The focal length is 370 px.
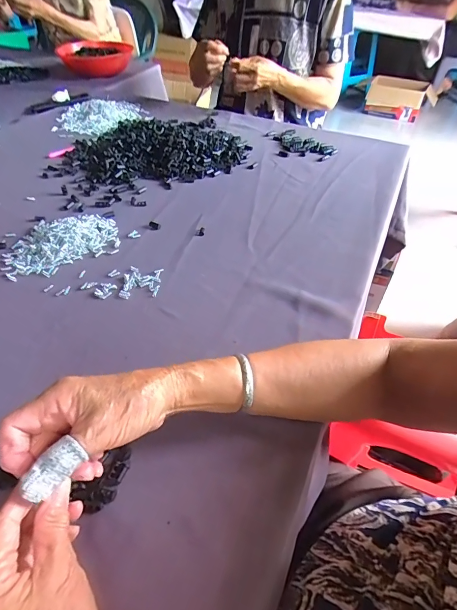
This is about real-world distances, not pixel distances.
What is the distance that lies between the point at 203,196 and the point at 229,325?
308 millimetres

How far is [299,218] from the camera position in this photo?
643 millimetres

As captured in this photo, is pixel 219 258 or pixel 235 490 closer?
pixel 235 490

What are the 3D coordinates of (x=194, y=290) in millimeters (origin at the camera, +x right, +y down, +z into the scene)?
(-46, -19, 505)

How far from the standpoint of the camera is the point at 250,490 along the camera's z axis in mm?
326

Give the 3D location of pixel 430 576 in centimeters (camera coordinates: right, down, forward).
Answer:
(12.8, 17.1, 23.1)

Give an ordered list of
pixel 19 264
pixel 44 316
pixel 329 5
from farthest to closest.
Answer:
pixel 329 5, pixel 19 264, pixel 44 316

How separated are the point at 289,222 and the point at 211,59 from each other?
513 millimetres

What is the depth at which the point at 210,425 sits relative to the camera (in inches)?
13.78

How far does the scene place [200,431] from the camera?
1.139 feet

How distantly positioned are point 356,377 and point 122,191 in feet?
1.749

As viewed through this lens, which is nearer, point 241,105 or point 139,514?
point 139,514

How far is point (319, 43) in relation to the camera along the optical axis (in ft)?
2.936

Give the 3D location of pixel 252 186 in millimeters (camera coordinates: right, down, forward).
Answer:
(48, -233, 721)

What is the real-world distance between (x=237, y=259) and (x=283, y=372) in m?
0.256

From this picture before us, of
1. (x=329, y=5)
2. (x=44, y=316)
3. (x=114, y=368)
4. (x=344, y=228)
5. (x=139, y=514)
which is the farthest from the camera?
(x=329, y=5)

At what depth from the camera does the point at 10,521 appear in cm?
22.9

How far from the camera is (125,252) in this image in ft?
1.816

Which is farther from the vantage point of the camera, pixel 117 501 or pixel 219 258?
pixel 219 258

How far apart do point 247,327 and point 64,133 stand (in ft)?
2.330

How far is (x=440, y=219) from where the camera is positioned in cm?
168.8

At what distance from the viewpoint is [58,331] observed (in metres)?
0.442

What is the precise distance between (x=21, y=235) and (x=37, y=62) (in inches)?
45.88
